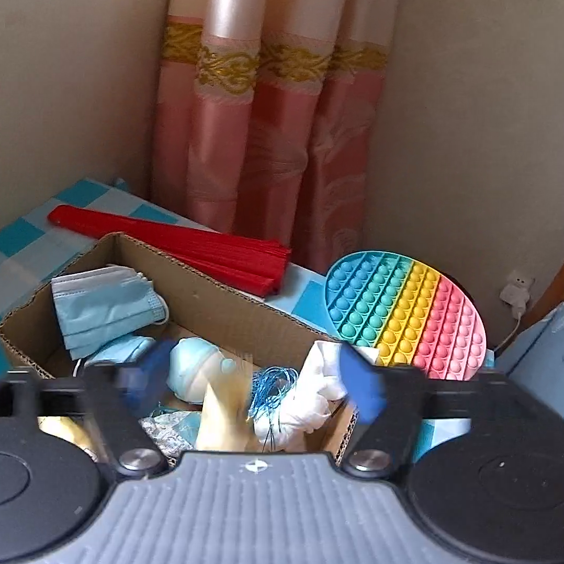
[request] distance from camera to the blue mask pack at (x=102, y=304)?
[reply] approximately 26.4 centimetres
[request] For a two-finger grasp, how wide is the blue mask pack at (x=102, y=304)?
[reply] approximately 5.1 centimetres
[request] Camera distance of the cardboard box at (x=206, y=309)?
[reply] approximately 30.4 centimetres
